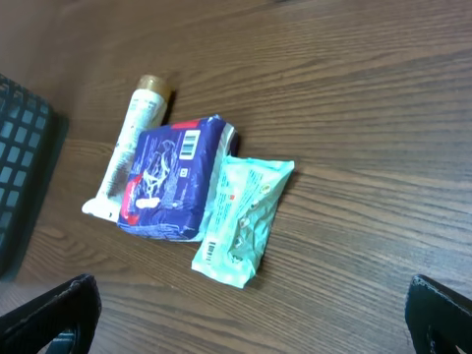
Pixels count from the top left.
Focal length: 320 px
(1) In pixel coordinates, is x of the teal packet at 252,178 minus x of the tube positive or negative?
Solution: Positive.
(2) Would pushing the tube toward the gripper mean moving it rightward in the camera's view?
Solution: Yes.
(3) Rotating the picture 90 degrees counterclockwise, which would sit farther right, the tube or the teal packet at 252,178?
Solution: The teal packet.
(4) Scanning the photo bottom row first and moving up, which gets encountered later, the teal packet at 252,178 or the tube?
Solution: The tube.
